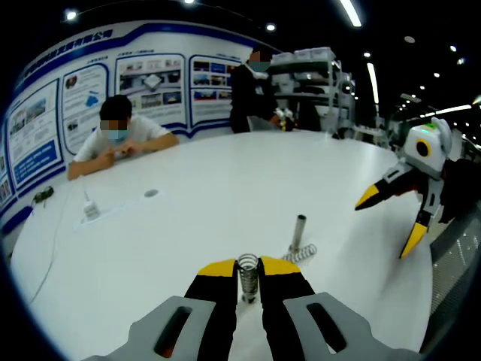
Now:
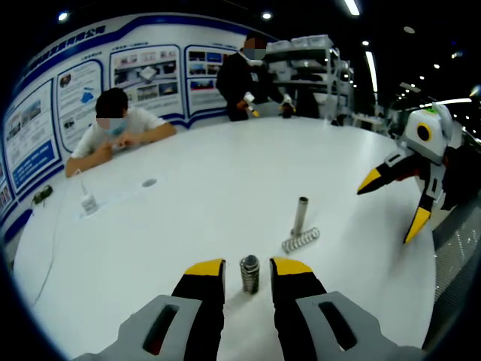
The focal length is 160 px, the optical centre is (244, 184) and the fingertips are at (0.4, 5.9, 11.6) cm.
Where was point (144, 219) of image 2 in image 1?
[146, 228]
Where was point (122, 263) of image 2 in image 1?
[124, 270]
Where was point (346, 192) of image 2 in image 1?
[344, 209]
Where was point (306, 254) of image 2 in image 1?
[303, 268]
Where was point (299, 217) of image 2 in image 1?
[297, 234]
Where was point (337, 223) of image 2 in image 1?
[334, 239]
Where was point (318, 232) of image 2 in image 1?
[315, 248]
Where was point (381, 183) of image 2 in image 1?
[379, 198]
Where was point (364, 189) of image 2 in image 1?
[362, 205]
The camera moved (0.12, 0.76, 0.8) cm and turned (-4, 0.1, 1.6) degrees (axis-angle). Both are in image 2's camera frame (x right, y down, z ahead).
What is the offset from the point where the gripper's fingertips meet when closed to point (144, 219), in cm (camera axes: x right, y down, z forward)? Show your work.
Same point in image 1: (146, 228)
Lens distortion: too large to triangulate
Estimated depth ≈ 23.4 cm
Right of the camera ≈ -17.4 cm
Down from the camera ≈ 6.1 cm
From the fingertips = (right, down, depth) − fingertips = (-17.4, 6.1, 23.4) − (0.4, 5.9, 11.6) = (-17.8, 0.2, 11.8) cm
Between the fingers? no
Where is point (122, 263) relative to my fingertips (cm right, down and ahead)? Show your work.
Same point in image 1: (124, 270)
Lens distortion: too large to triangulate
Estimated depth ≈ 15.1 cm
Right of the camera ≈ -16.7 cm
Down from the camera ≈ 10.9 cm
From the fingertips = (right, down, depth) − fingertips = (-16.7, 10.9, 15.1) − (0.4, 5.9, 11.6) = (-17.1, 5.0, 3.5) cm
Between the fingers? no
